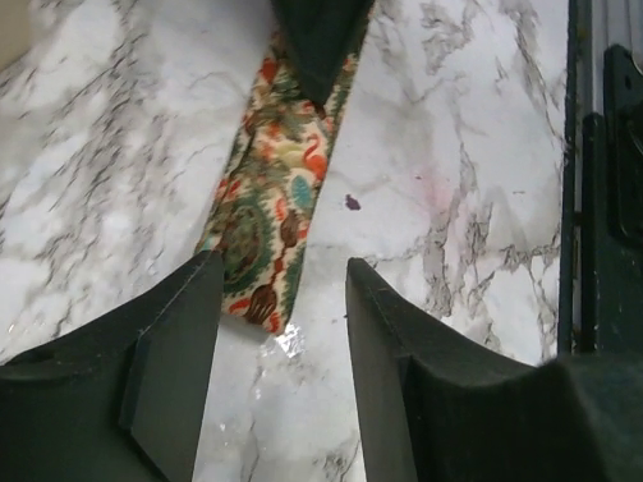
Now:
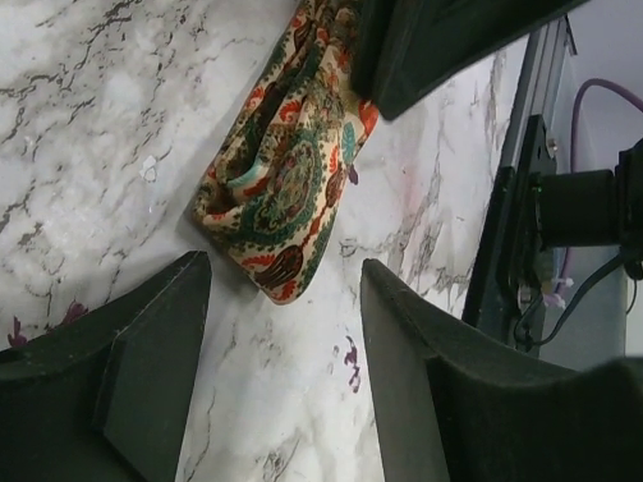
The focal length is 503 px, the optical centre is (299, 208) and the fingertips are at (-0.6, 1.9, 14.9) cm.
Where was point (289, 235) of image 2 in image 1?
[254, 278]
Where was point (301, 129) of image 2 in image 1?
[238, 199]
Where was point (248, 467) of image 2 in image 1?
[306, 469]
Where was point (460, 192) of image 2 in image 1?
[510, 167]
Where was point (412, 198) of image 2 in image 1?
[438, 197]
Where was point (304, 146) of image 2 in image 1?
[244, 210]
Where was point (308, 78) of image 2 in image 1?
[244, 159]
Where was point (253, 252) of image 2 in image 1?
[230, 300]
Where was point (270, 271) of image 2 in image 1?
[251, 311]
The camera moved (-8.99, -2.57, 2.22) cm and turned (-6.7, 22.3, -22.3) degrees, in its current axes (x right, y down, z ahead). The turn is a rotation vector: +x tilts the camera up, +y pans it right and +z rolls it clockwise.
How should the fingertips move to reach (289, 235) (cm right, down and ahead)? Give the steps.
Same point in image 1: (254, 278)
Lens distortion: small
Corrected for the turn = (254, 278) rotated by (6.7, -22.3, 22.3) degrees = (29, 158)
Disparity in x = 29 - 289 = -260 px
Pixels from centre = 29 - 299 = -270 px
Depth = (focal length × move right - pixels from centre × move ahead) / disparity = (503 × (-8.99) - (-270) × 2.22) / (-260) = (-4521.97 - (-599.4)) / (-260) = -3922.57 / (-260) = 15.1 cm
Right of the camera = (x - centre x) × depth / focal length = (289 - 299) × 15.1 / 503 = -0.3 cm
Down from the camera = (y - centre y) × depth / focal length = (235 - 208) × 15.1 / 503 = 0.8 cm
From the fingertips = (right, down, depth) - fingertips = (-0.3, 0.8, 15.1) - (-0.6, 1.9, 14.9) = (0.3, -1.1, 0.2) cm
Between the fingers? maybe
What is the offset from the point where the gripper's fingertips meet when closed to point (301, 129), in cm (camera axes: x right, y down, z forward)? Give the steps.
Same point in image 1: (238, 199)
Lens distortion: small
Corrected for the turn = (238, 199) rotated by (6.7, -22.3, 22.3) degrees = (43, 68)
Disparity in x = 43 - 301 = -258 px
Pixels from centre = 43 - 299 = -256 px
Depth = (focal length × move right - pixels from centre × move ahead) / disparity = (503 × (-8.99) - (-256) × 2.22) / (-258) = (-4521.97 - (-568.32)) / (-258) = -3953.65 / (-258) = 15.3 cm
Right of the camera = (x - centre x) × depth / focal length = (301 - 299) × 15.3 / 503 = 0.1 cm
Down from the camera = (y - centre y) × depth / focal length = (129 - 208) × 15.3 / 503 = -2.4 cm
From the fingertips = (right, down, depth) - fingertips = (0.1, -2.4, 15.3) - (-0.6, 1.9, 14.9) = (0.7, -4.3, 0.4) cm
Between the fingers? no
